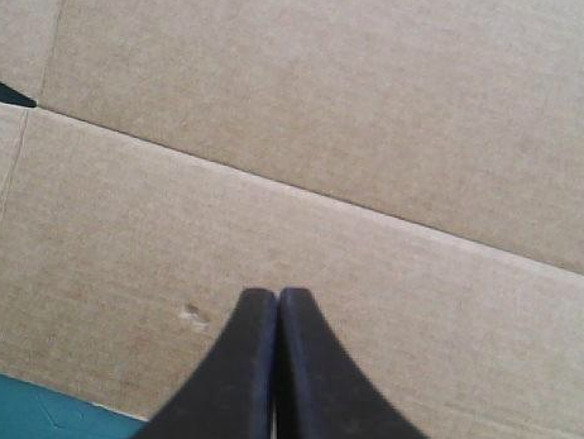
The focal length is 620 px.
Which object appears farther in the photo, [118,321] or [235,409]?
[118,321]

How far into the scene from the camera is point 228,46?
0.824 feet

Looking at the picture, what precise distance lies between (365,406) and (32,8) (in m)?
0.218

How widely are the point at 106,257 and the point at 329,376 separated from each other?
172mm

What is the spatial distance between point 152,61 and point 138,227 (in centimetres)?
6.7

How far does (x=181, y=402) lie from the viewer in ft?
0.267

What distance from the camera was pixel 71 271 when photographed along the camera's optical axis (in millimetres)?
241

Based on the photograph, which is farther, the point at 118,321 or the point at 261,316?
the point at 118,321

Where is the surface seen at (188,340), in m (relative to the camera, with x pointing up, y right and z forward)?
(-0.046, -0.040, 0.243)

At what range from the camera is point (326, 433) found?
2.96 inches

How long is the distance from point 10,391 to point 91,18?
14.6 cm

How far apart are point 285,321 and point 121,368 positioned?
155 mm

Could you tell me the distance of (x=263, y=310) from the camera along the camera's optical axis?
0.355ft

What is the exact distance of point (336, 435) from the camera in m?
0.075

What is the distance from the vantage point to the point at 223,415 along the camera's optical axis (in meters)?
0.078

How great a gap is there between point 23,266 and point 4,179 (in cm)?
3.5

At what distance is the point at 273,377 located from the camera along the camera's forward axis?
3.96 inches

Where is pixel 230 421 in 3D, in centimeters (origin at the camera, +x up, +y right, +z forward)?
(-2.4, -0.7, 7.7)

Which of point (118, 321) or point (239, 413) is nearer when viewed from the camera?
point (239, 413)

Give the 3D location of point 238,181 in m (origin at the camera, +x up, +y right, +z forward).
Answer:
(0.015, -0.022, 0.249)

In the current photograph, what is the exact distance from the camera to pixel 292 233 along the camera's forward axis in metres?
0.251
